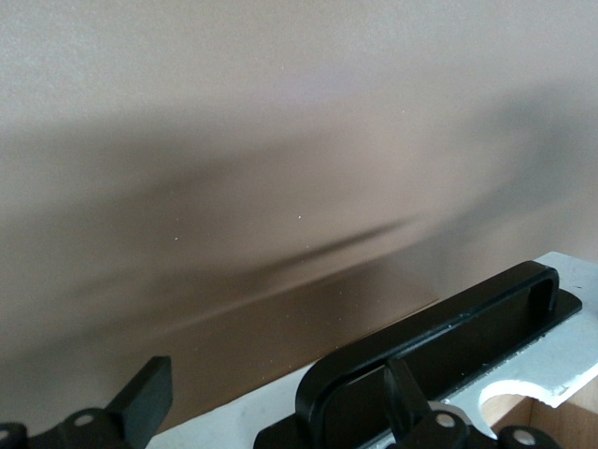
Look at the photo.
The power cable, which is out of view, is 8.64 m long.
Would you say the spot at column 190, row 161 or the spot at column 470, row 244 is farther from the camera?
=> The spot at column 470, row 244.
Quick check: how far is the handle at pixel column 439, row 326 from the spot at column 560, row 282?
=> About 0.122 m.
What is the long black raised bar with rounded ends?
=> A handle.
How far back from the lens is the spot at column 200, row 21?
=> About 0.216 m.
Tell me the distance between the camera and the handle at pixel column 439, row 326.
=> About 0.172 m.
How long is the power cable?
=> 8.64 m.
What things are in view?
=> A black handle, a white panel with a rounded cutout, black gripper fingers, a shiny brownish-grey surface and a bit of wood are in view.
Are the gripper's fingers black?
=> Yes, the gripper's fingers are black.
